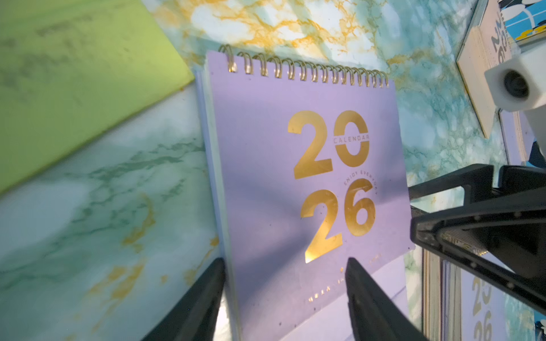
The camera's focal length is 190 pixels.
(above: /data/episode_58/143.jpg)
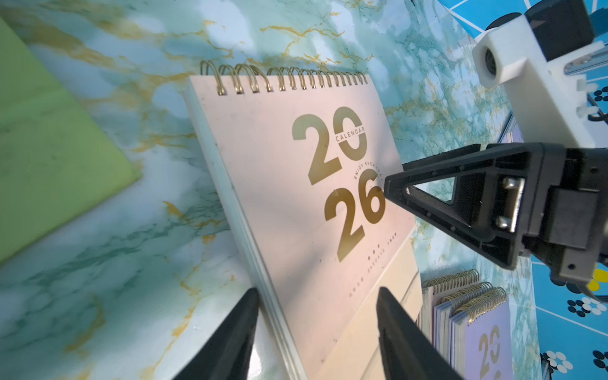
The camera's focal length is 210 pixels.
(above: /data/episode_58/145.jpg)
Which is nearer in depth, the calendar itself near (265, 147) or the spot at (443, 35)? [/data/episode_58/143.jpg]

The calendar itself near (265, 147).

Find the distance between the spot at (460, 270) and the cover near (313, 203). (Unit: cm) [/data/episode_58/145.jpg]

29.3 centimetres.

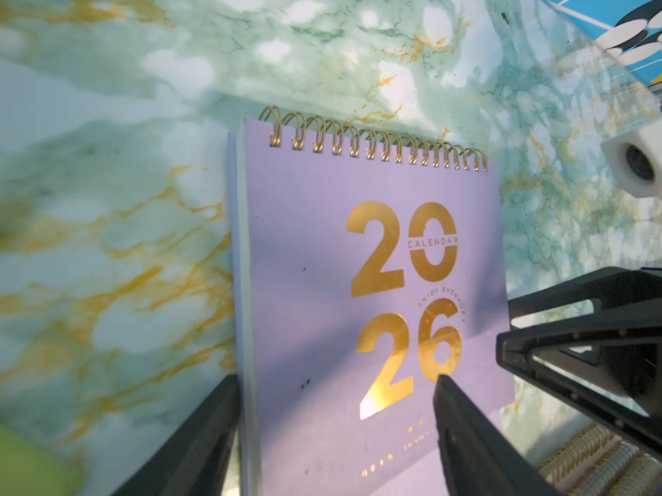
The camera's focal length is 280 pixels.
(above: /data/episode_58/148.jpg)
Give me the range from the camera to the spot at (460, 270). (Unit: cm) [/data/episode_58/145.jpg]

29.9 centimetres.

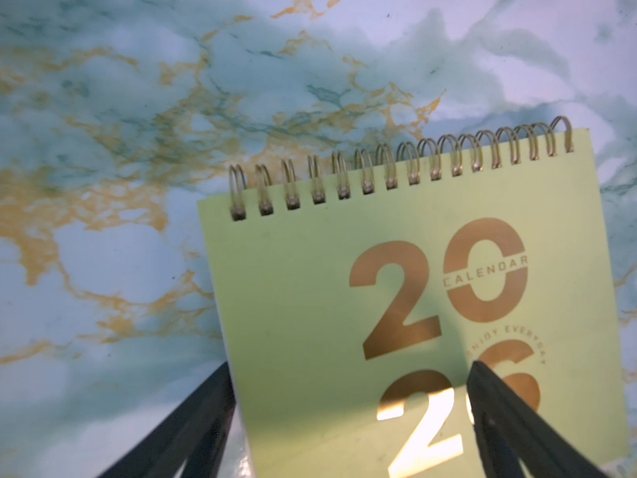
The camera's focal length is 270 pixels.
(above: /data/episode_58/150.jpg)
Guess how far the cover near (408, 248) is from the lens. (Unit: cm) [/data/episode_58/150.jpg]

9.5 centimetres.

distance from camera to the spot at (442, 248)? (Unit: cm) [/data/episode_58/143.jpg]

11.7 centimetres.

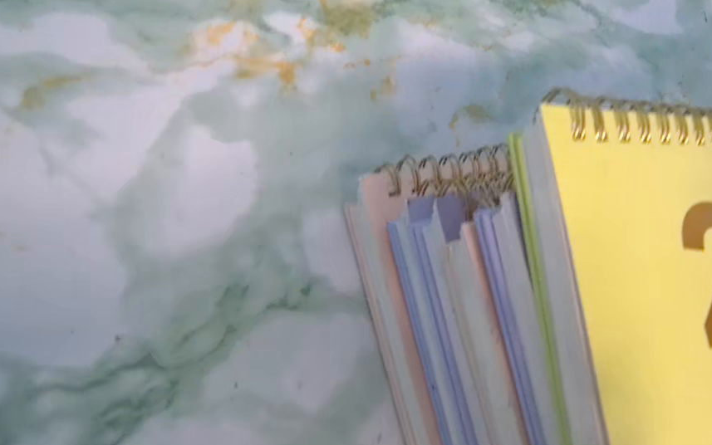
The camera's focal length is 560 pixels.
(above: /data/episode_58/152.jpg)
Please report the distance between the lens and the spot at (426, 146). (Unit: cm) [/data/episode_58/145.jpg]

26.1 centimetres.

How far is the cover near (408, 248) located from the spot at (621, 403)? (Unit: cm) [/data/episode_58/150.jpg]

12.7 centimetres.

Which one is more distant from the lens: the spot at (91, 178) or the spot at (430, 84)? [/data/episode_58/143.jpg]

The spot at (430, 84).

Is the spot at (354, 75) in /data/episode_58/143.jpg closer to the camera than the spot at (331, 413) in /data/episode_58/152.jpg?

Yes.

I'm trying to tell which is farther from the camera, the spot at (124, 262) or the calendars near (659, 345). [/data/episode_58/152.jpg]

The spot at (124, 262).

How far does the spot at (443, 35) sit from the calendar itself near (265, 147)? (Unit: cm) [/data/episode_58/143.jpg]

30.6 centimetres.

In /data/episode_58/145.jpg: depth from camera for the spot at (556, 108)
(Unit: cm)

12.4 centimetres.

